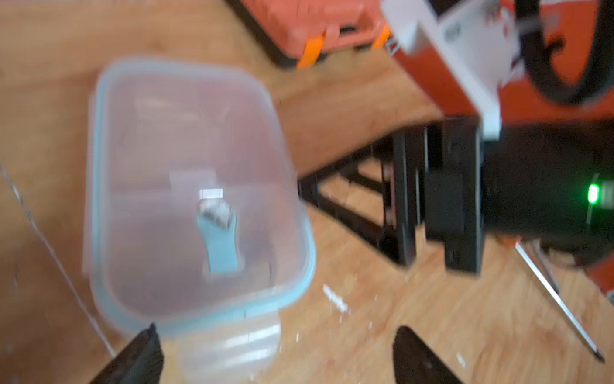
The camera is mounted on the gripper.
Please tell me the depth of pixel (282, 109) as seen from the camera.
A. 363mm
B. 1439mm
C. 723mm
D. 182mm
A
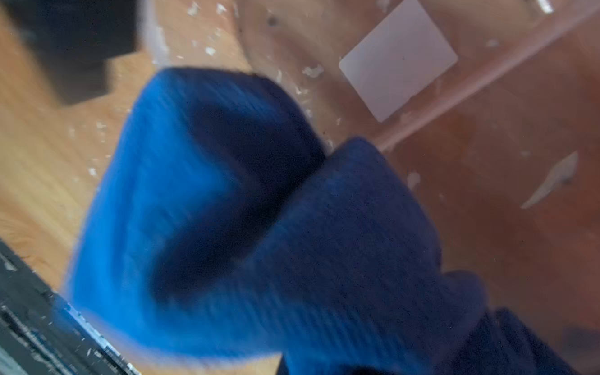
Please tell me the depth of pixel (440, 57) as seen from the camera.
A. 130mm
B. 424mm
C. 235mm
A
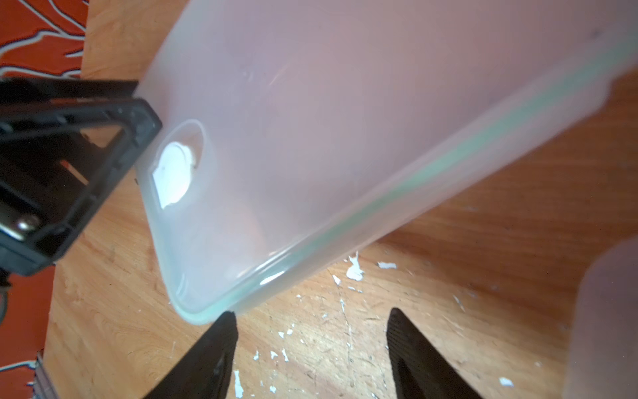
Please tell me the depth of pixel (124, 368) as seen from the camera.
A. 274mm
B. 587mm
A
